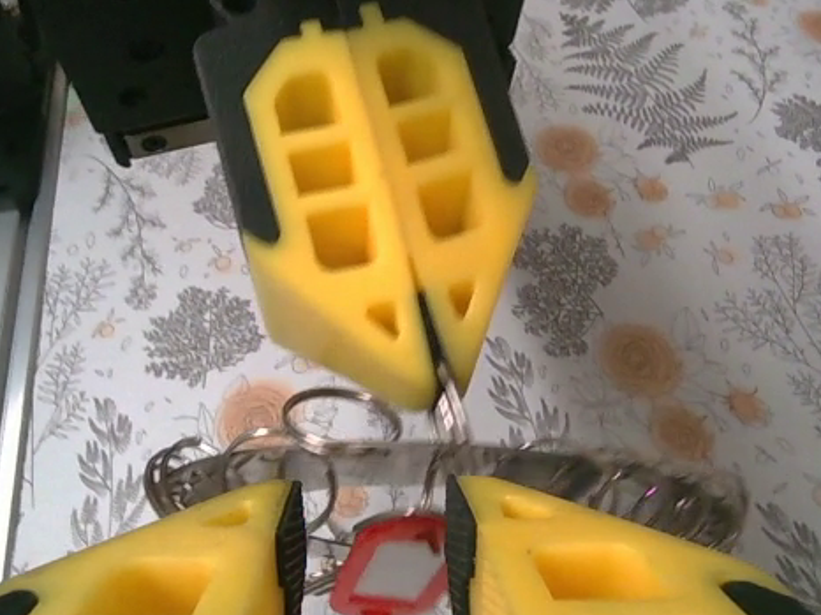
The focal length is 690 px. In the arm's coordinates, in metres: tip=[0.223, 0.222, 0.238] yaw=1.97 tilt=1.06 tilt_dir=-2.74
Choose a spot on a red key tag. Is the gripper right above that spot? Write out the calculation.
Red key tag: pixel (392, 577)
Going straight down, the gripper lands at: (375, 572)
Offset right in the image: about 0.003 m
Offset up in the image: about 0.000 m
Image right, in the arm's axes = (cos(yaw), sin(yaw)) = (cos(1.97), sin(1.97)) = (-0.389, 0.921)
Image up, in the arm's axes = (-sin(yaw), cos(yaw)) = (-0.921, -0.389)
Move = offset right * image right + offset up * image up = 0.003 * (-0.389, 0.921) + 0.000 * (-0.921, -0.389) = (-0.001, 0.003) m
New position = tip + move = (0.223, 0.222) + (-0.001, 0.003) = (0.222, 0.225) m
Length of the move = sqrt((-0.001)^2 + 0.003^2) = 0.003 m
Lined up (within 0.02 m)? 0.003 < 0.02, so yes
